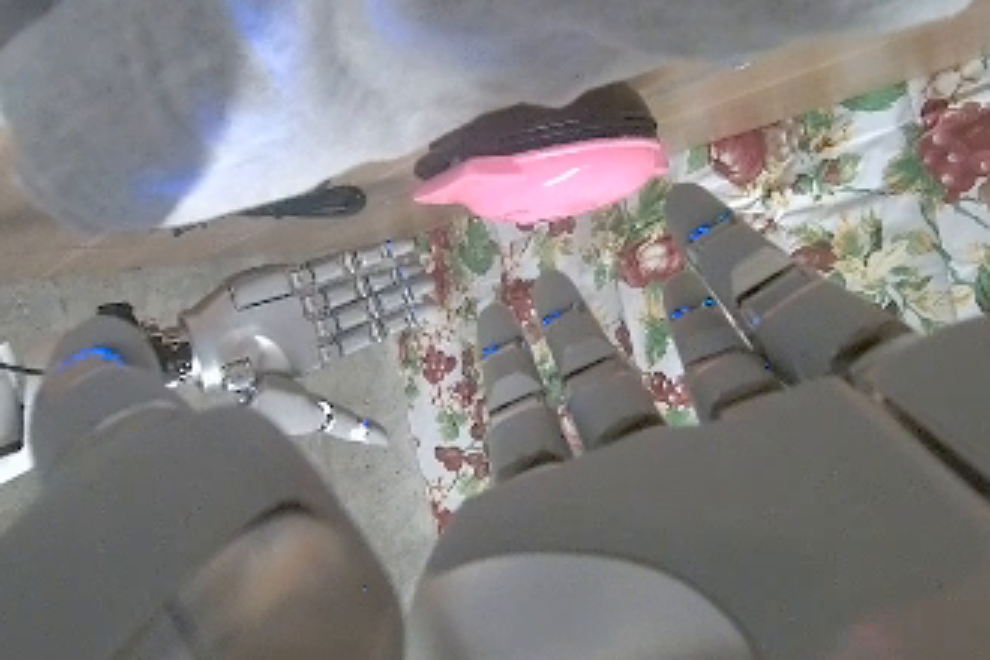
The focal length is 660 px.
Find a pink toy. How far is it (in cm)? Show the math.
Position in the image: (538, 157)
Endpoints: (419, 187), (657, 137)
Apparent span = sqrt((657 - 419)^2 + (187 - 137)^2) = 243 px
Real span: about 13.6 cm
Distance from the camera = focal length * real span / apparent span = 660 * 13.6 / 243 = 36.9 cm
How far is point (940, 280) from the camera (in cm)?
57.2
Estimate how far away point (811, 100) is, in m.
0.579
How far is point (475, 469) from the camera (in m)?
1.144
